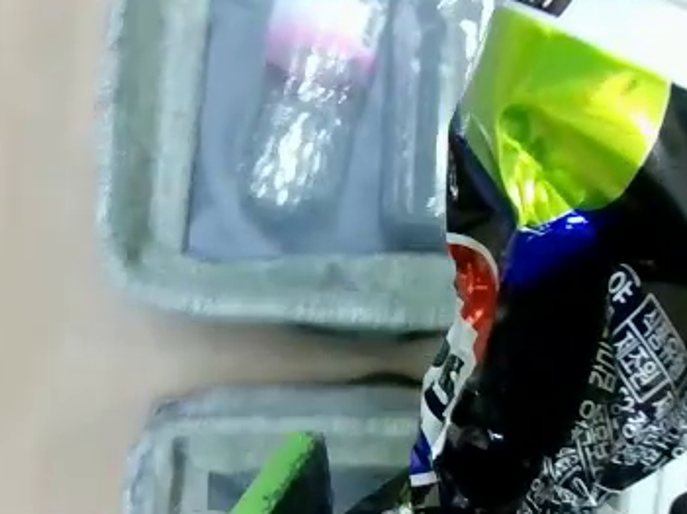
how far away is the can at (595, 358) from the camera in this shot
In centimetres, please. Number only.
9.0
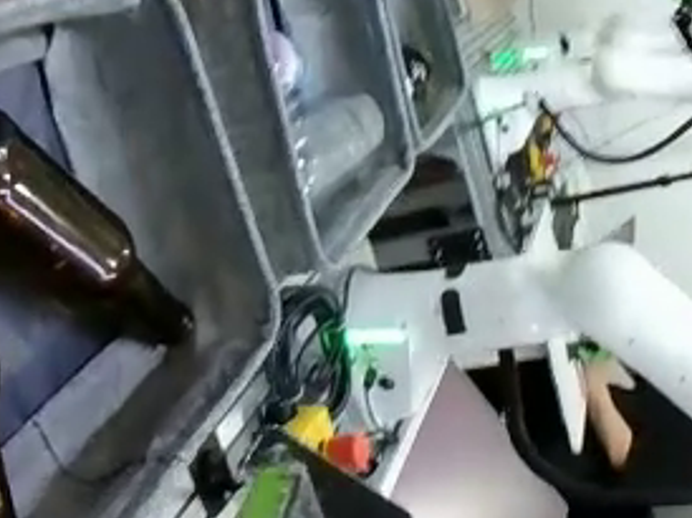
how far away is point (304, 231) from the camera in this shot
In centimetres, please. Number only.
56.1
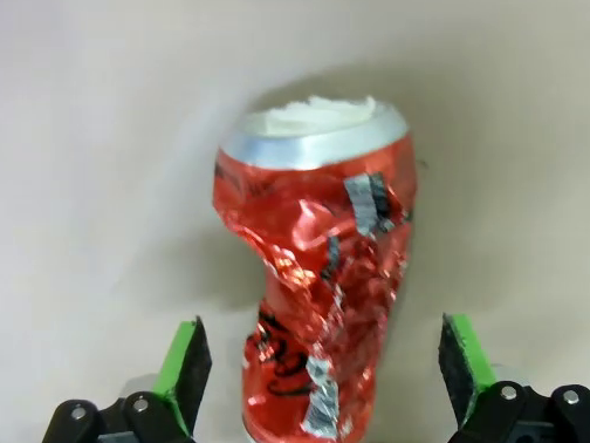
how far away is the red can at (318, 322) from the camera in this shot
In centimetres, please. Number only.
12.0
